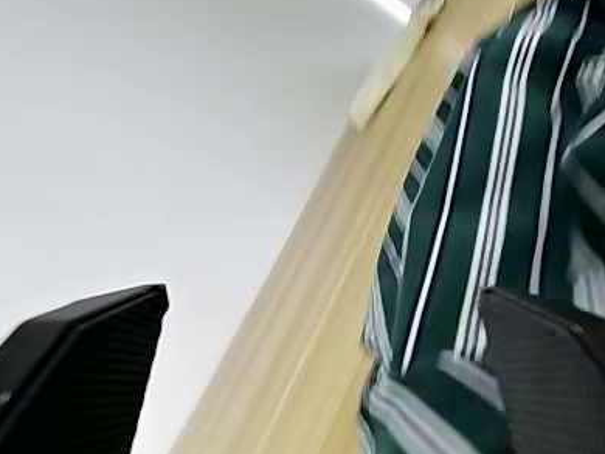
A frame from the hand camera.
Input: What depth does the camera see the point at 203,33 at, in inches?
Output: Its depth is about 31.6 in.
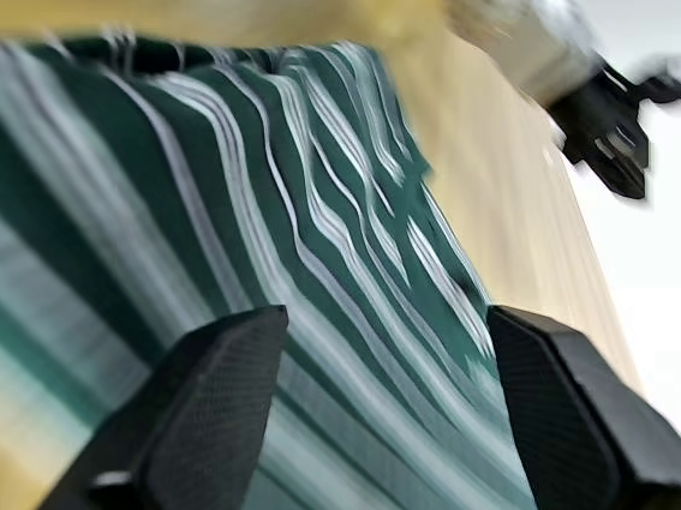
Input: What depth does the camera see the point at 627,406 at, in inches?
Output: Its depth is about 2.2 in.
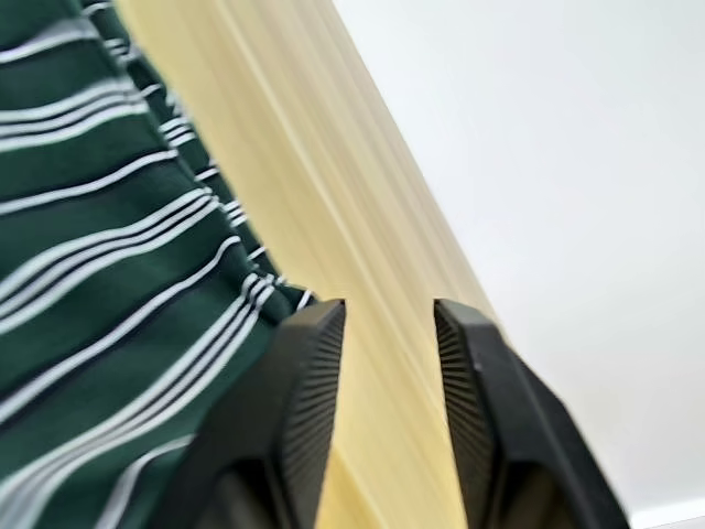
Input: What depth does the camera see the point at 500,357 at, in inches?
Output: Its depth is about 2.7 in.
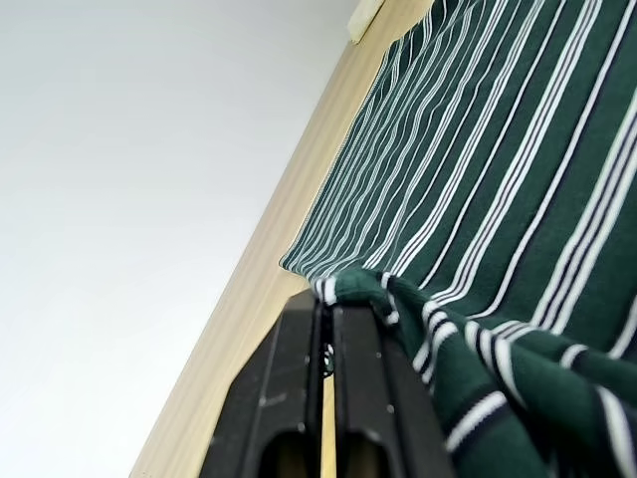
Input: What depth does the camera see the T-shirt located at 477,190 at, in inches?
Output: Its depth is about 6.8 in.
